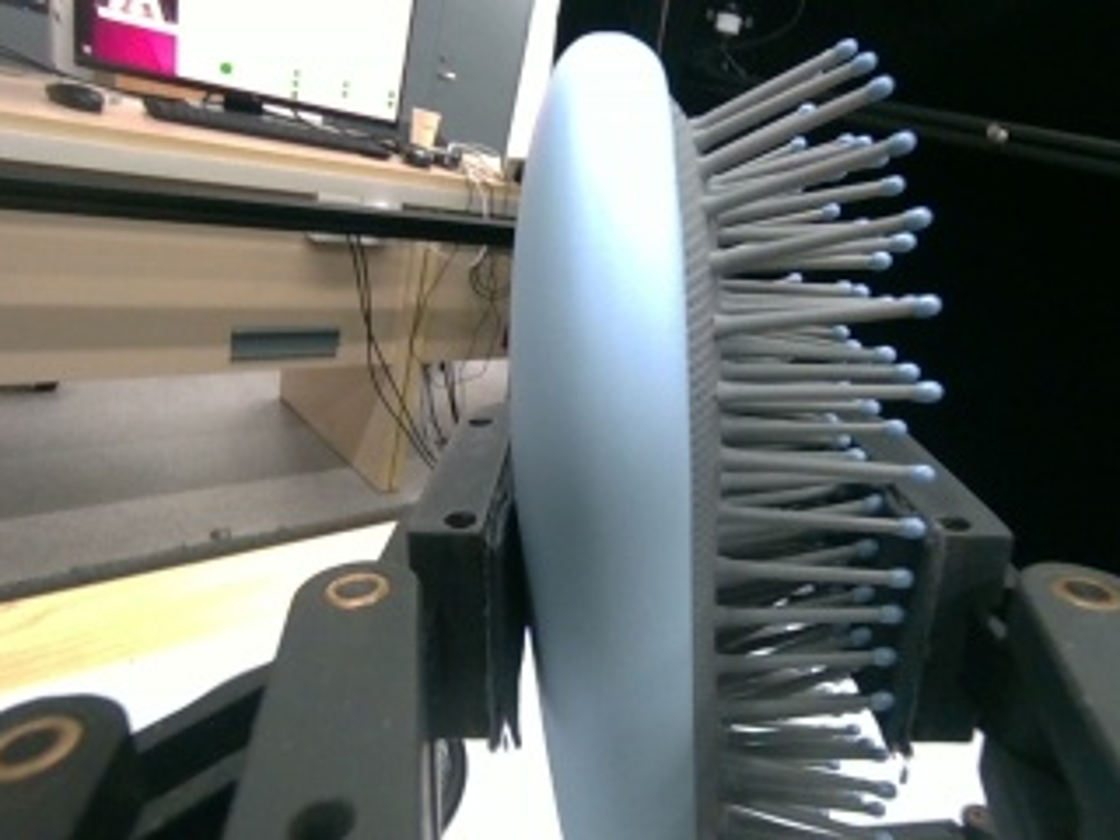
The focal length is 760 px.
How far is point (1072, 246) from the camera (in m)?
0.989
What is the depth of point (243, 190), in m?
1.043
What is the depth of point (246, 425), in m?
1.911
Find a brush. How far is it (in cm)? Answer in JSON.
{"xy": [736, 743], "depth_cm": 8.4}
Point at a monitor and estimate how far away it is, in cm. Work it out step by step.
Pixel: (299, 54)
Endpoints: (85, 63), (404, 63)
Apparent size = 404 - 85 = 319 px
Actual size ≈ 59.6 cm
Depth = focal length × actual size / apparent size = 760 × 59.6 / 319 = 142.0 cm
